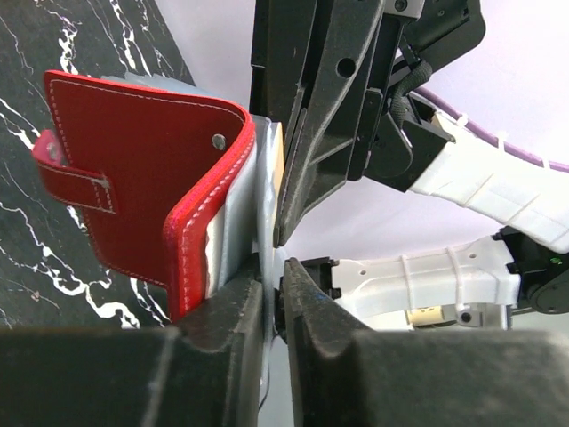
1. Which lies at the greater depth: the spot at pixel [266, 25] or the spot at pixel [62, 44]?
spot at pixel [62, 44]
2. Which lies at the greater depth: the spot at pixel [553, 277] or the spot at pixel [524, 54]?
spot at pixel [524, 54]
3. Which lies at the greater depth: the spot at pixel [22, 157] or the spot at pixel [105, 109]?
spot at pixel [22, 157]
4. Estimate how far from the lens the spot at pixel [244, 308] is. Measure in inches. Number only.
3.6
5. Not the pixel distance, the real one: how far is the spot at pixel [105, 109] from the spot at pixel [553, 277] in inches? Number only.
16.0
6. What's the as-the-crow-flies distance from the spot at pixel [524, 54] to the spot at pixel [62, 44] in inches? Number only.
22.6
